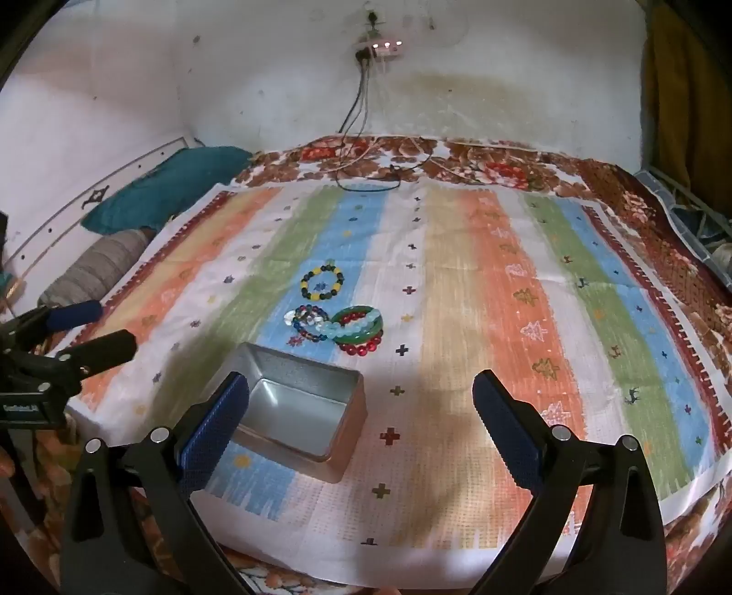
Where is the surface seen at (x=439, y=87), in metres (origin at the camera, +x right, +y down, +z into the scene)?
(0.266, -0.759, 0.776)

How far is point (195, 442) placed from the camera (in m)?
0.064

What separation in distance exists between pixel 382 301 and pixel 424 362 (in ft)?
0.397

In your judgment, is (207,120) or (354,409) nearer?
(354,409)

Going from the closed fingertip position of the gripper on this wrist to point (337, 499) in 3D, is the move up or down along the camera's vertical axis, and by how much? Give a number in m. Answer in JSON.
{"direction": "down", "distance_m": 0.143}

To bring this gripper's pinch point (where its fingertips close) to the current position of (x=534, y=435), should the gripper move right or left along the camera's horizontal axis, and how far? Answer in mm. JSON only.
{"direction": "right", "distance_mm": 49}

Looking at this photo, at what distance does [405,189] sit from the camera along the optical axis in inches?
28.37

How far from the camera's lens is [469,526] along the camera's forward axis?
6.84 inches

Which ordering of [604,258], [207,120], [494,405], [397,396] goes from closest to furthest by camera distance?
[494,405], [397,396], [604,258], [207,120]

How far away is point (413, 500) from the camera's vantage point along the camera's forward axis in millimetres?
200

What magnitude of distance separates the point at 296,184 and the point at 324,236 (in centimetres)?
37.1

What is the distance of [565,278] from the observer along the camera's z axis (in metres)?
0.420

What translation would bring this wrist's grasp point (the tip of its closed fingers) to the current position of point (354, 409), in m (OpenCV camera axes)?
(-0.010, 0.058, 0.101)

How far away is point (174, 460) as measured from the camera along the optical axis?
5.7 cm

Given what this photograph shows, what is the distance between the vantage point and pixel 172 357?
0.342m

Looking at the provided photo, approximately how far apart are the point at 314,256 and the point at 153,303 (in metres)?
0.348

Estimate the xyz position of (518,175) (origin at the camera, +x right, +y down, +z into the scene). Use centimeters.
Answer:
(49.1, -39.5, 74.5)

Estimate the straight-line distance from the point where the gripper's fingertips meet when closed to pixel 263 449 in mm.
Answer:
166

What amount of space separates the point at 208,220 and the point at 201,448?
31.83 inches

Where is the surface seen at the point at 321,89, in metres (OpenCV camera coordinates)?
(-0.167, -0.807, 0.856)

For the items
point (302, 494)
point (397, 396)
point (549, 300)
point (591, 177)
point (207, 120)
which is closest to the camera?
point (302, 494)

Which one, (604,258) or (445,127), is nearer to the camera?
(604,258)

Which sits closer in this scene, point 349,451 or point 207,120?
point 349,451

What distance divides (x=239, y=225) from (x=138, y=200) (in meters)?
0.449

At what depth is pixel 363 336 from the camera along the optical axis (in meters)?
0.343

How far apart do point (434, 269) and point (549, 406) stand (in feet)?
0.921

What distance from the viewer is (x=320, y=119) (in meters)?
0.944
